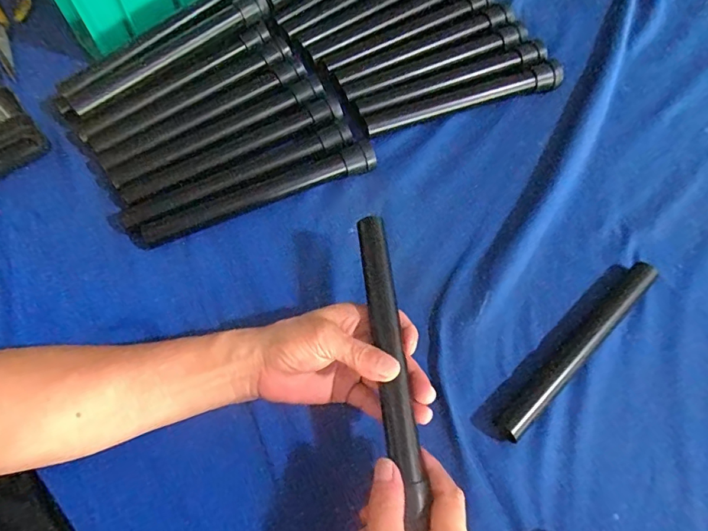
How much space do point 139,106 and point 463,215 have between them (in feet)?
1.222

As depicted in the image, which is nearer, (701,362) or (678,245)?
(701,362)

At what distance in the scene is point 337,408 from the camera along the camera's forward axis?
1.294 ft

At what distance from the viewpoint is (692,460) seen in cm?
39.0

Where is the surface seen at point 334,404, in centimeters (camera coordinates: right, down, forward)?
(-1.7, 12.0, 39.5)

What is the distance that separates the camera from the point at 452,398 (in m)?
0.404

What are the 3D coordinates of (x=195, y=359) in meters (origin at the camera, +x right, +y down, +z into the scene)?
(-0.125, 0.074, 0.360)

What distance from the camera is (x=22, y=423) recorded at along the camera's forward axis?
32.6cm

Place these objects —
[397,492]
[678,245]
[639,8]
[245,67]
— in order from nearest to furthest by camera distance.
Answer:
1. [397,492]
2. [678,245]
3. [245,67]
4. [639,8]

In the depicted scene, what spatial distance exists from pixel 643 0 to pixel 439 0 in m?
0.282

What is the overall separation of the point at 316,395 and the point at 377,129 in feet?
0.983

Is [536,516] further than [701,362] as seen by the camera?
No

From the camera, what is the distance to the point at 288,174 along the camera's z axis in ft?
1.571

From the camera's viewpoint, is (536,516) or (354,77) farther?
(354,77)

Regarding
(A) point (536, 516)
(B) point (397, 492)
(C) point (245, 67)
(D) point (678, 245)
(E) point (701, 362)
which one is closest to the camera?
(B) point (397, 492)

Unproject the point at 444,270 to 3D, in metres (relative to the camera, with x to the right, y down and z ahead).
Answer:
(0.089, 0.005, 0.453)

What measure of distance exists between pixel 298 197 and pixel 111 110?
8.97 inches

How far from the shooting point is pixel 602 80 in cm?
55.0

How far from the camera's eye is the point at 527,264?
1.484ft

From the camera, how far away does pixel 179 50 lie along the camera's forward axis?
0.511 meters

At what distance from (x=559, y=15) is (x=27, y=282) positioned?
70.8 centimetres

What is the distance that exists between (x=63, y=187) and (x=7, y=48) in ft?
0.752

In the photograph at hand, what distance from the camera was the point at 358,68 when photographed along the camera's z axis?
1.791 feet
